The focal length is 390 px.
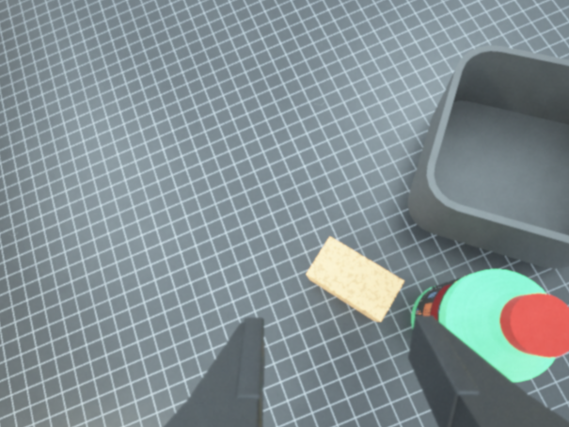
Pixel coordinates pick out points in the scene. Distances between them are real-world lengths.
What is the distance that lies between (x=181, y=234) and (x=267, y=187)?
0.098m

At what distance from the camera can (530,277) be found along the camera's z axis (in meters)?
0.335

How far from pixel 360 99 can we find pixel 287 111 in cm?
7.7

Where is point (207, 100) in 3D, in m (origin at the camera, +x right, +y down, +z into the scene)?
(-0.084, -0.123, 0.421)

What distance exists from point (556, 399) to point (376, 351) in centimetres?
14.4

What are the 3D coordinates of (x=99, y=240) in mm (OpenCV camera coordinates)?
(-188, 27, 393)

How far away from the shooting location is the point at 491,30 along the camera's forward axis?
1.320 ft

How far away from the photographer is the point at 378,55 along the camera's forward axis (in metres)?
0.410

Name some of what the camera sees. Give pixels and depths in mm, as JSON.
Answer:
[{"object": "box", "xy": [355, 279], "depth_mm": 306}, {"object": "bin", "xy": [508, 158], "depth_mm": 362}, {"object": "bottle", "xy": [503, 320], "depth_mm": 195}]

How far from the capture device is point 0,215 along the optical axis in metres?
0.414

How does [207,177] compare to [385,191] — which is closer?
[385,191]

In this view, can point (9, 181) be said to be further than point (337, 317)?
Yes

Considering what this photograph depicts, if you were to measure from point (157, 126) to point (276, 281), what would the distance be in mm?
213

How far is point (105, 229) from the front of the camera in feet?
1.295

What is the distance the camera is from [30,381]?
363 mm

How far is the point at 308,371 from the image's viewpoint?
1.103 feet

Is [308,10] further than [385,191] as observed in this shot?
Yes

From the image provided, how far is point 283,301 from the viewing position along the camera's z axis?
35.5 centimetres
